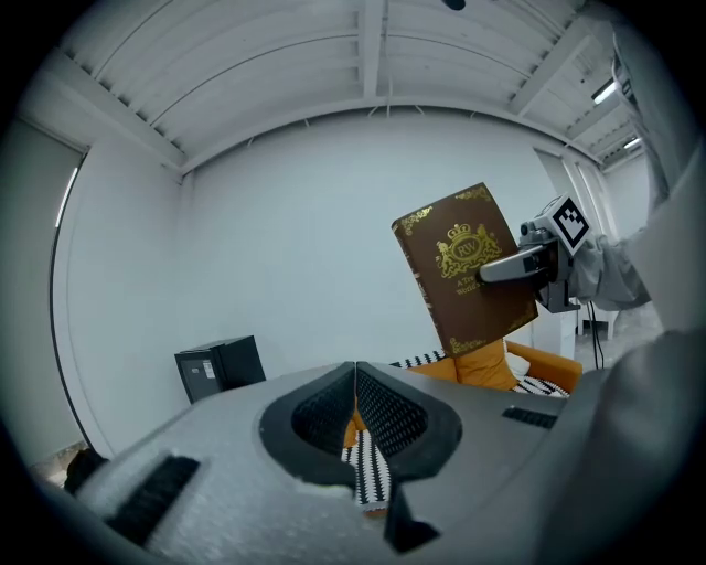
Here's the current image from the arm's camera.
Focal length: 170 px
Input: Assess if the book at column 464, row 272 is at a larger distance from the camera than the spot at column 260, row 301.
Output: no
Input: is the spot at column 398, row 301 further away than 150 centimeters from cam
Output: no
